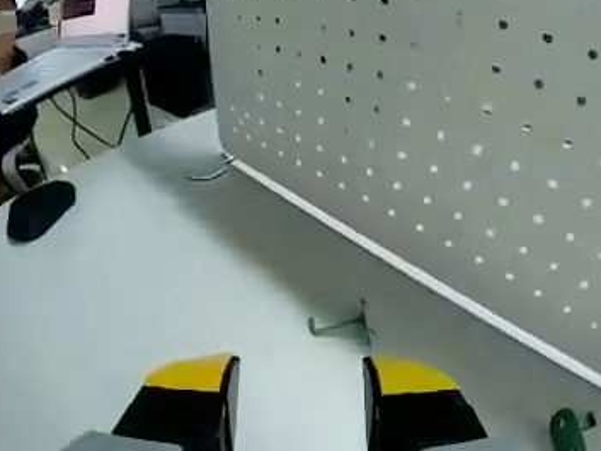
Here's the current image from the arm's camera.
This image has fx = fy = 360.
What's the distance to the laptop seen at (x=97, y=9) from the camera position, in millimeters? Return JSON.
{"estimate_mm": 505}
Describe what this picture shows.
A gripper with yellow and black fingers reaches over a pale tabletop toward a small hook near a grey perforated board, with a black object on the left, a green object at the lower right and a laptop on another desk behind.
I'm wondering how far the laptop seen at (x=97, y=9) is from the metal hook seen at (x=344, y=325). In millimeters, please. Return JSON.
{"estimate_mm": 675}
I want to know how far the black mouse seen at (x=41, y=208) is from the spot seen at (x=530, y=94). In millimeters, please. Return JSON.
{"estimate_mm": 449}
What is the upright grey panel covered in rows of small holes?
It is a pegboard.
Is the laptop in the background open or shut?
The laptop is open.
